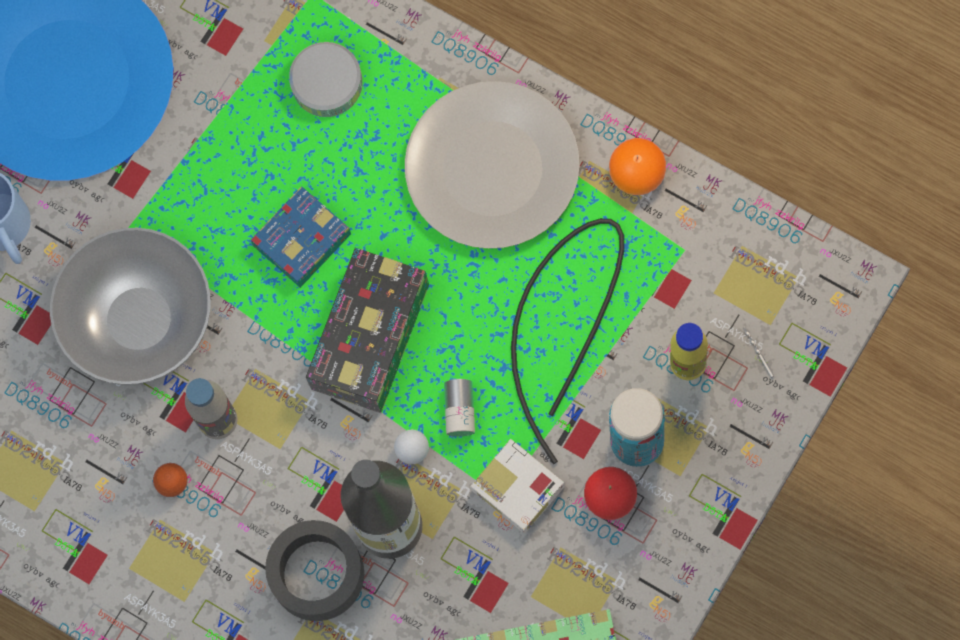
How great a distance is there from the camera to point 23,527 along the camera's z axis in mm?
3445

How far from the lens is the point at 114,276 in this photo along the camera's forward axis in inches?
137.92

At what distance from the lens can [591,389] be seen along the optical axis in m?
3.448

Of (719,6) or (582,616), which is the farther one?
(719,6)

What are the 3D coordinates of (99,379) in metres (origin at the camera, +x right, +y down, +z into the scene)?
(-0.445, 0.070, 3.484)

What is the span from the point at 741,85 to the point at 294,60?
0.974 m

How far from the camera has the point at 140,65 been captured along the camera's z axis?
3.570m

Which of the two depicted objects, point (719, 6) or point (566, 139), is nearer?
point (566, 139)

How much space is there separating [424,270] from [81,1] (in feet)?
1.818

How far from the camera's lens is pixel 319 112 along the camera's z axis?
138.97 inches

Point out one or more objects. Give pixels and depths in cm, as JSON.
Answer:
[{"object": "box", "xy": [367, 330], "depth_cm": 341.5}]

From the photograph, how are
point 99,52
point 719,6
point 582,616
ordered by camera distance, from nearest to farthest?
point 582,616 < point 99,52 < point 719,6

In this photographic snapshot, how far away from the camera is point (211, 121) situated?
355.7cm

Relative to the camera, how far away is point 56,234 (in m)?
3.532

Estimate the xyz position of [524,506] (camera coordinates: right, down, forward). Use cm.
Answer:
(5.1, 21.2, 339.1)

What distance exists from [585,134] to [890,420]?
86.2cm

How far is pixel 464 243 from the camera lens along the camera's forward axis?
3.478 metres

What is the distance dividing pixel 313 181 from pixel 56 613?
0.589 meters
